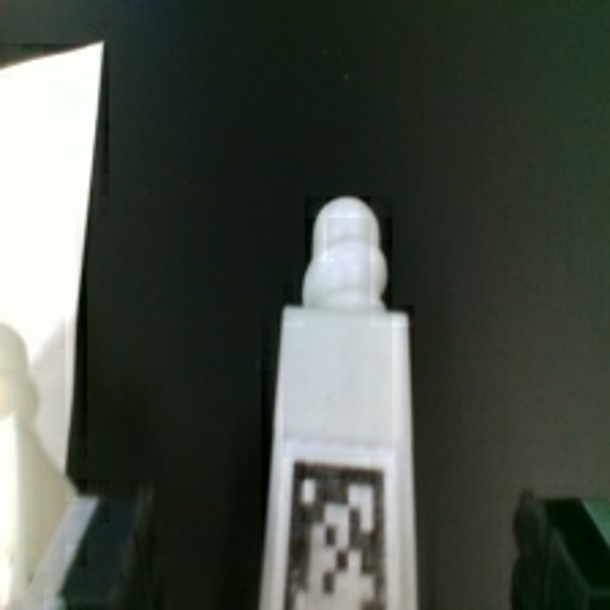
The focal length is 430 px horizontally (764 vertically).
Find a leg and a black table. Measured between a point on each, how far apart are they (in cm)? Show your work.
Leg: pixel (344, 409), depth ~ 9.4 cm
Black table: pixel (464, 164), depth ~ 15.8 cm
Offset in the image plane ~ 6.4 cm
Depth offset = 15.8 - 9.4 = 6.4 cm
Straight-line distance = sqrt(offset in the image plane**2 + depth offset**2) = sqrt(6.4**2 + 6.4**2) = 9.1 cm
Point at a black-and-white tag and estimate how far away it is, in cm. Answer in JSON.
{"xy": [339, 540], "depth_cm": 8.4}
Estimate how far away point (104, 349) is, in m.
0.14
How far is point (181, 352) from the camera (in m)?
0.14
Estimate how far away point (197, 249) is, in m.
0.15
